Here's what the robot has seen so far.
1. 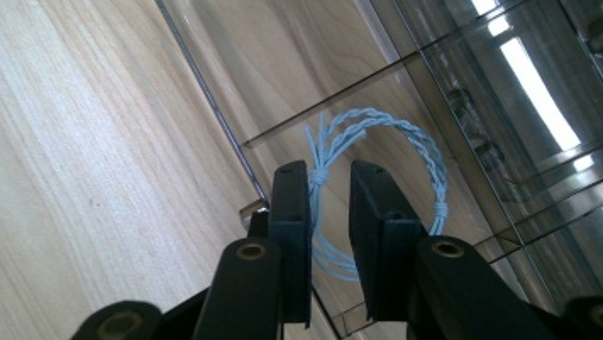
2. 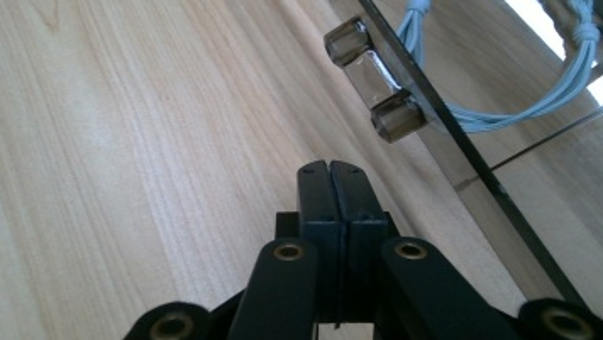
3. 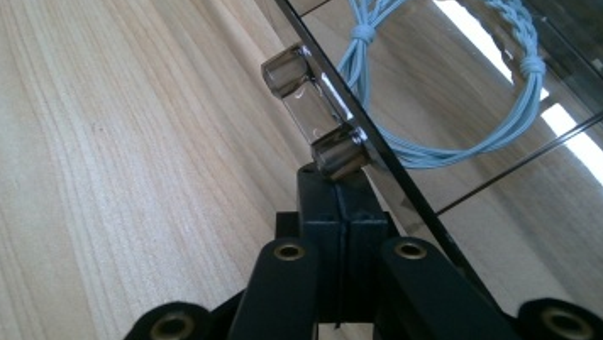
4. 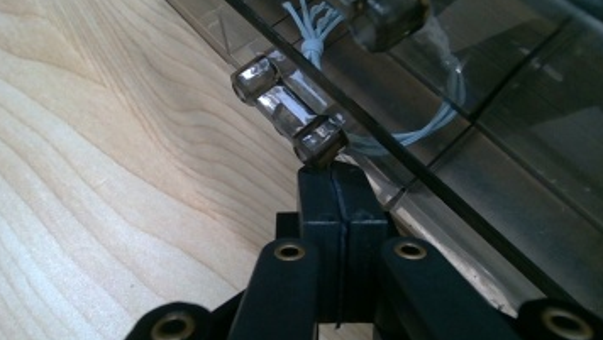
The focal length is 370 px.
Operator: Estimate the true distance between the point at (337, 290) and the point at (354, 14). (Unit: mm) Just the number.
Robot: 55
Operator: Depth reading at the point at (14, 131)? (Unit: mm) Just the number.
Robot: 153
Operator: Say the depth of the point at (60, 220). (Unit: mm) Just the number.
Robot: 140
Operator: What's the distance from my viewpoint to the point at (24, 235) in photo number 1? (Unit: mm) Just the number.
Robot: 147
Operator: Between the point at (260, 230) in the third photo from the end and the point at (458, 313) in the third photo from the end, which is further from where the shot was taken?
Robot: point at (260, 230) in the third photo from the end
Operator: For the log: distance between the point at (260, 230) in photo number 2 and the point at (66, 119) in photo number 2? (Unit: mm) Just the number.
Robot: 88
